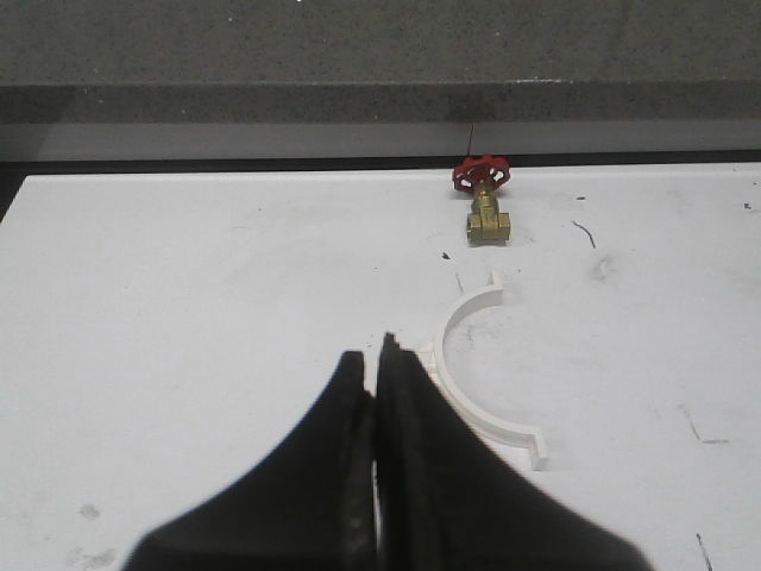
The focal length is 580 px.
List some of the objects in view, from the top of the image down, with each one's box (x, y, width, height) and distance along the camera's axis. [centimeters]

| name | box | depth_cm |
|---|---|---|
| brass valve with red handle | [453, 155, 57, 88] | 50.6 |
| white curved plastic part | [417, 271, 131, 199] | 41.9 |

